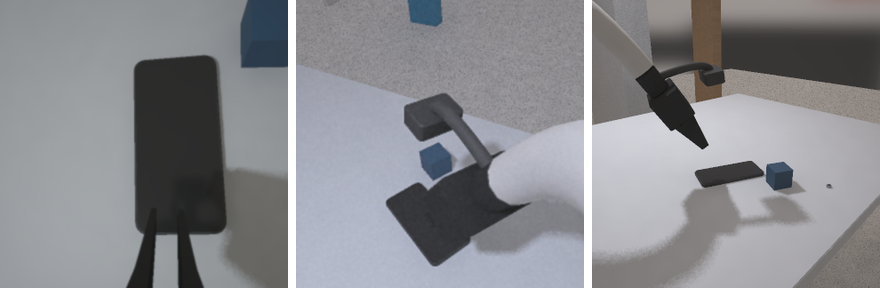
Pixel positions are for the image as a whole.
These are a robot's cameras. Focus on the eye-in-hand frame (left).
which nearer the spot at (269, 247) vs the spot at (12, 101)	spot at (269, 247)
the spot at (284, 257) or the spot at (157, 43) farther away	spot at (157, 43)
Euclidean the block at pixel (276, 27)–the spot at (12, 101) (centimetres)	23.1
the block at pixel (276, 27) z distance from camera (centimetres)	17.4
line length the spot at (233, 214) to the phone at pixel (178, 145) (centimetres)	6.9
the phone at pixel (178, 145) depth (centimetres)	20.5
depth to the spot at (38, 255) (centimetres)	21.9
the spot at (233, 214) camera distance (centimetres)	19.6
